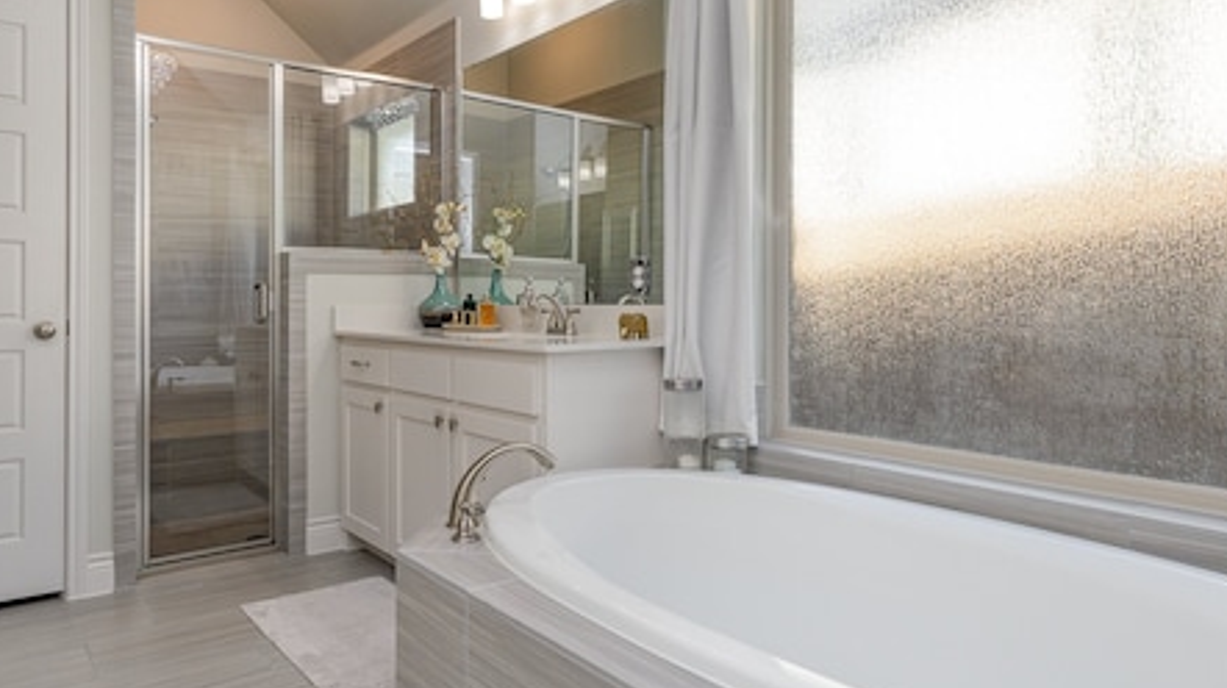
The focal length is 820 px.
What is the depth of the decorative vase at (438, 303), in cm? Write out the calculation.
Edge pixels: (449, 275), (421, 326)
Actual span ≈ 23.0 cm
Apparent span = √((449 - 421)² + (326 - 275)²) = 58 px
Distance = focal length · actual span / apparent span = 820 · 23.0 / 58 = 325.2 cm
